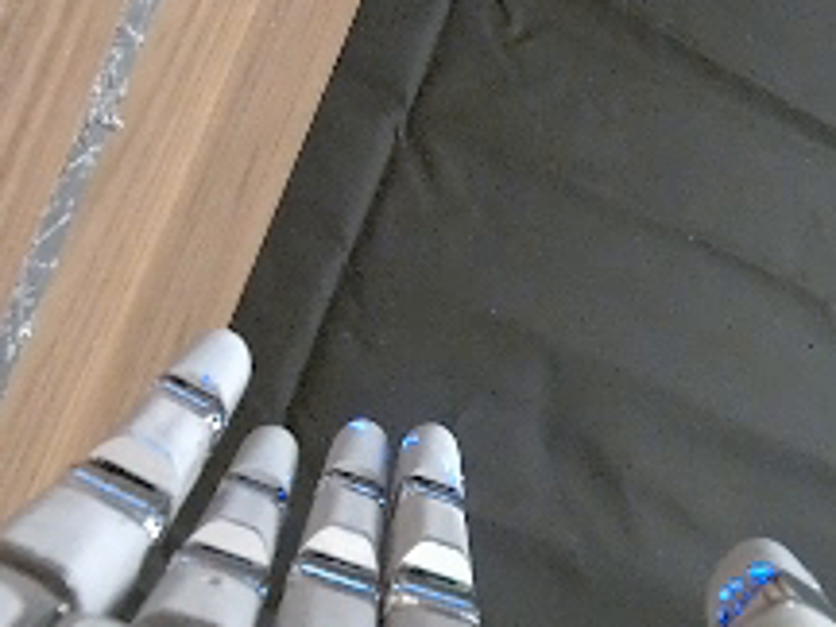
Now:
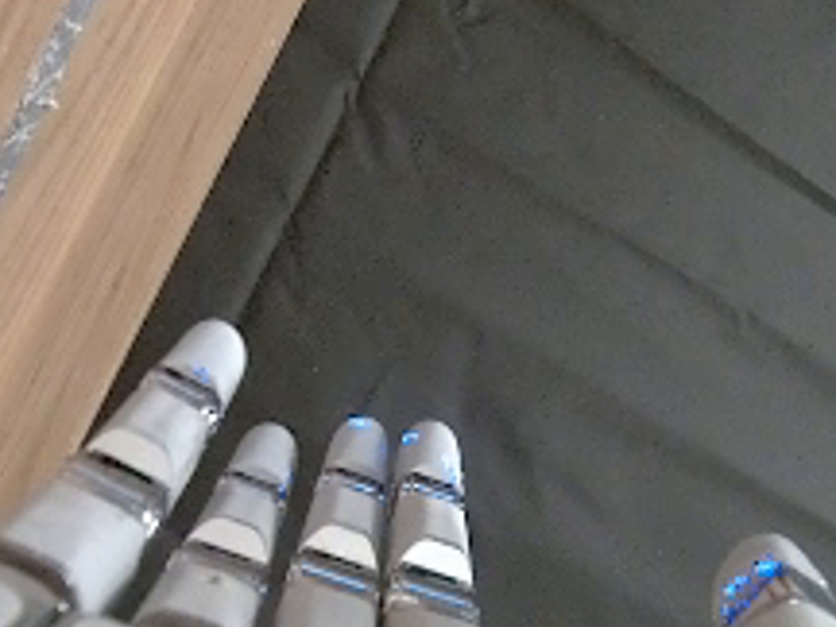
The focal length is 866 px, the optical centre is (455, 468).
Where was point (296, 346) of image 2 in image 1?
[364, 387]
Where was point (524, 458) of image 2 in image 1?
[613, 481]
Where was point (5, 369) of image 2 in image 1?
[75, 429]
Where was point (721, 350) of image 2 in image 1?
[815, 345]
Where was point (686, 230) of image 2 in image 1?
[764, 224]
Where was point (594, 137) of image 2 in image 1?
[655, 139]
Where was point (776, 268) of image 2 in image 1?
out of view
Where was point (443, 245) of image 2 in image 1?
[508, 268]
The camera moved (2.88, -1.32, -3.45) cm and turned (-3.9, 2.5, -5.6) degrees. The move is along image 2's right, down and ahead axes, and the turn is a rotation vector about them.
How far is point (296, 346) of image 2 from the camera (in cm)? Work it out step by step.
In image 1: (364, 387)
Lens distortion: small, but non-square pixels can throw off triangulation
Depth by eye ≈ 53.1 cm
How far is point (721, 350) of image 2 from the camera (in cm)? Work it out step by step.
In image 1: (815, 345)
Lens distortion: small, but non-square pixels can throw off triangulation
Depth by eye ≈ 56.4 cm
